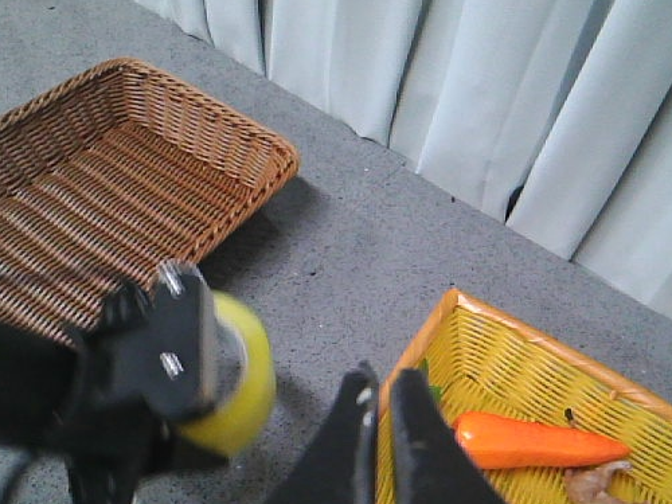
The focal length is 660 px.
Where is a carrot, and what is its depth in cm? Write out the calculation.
Position in the image: (496, 441)
Edge pixels: (536, 465), (544, 423)
Span in the image = sqrt((544 - 536)^2 + (465 - 423)^2) = 43 px
Real span: about 3.1 cm
Depth = focal length * real span / span in the image = 660 * 3.1 / 43 = 47.6 cm
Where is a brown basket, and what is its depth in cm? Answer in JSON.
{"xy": [122, 172], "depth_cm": 64.1}
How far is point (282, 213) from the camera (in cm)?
66.0
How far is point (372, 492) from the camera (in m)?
0.08
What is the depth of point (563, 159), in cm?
60.3
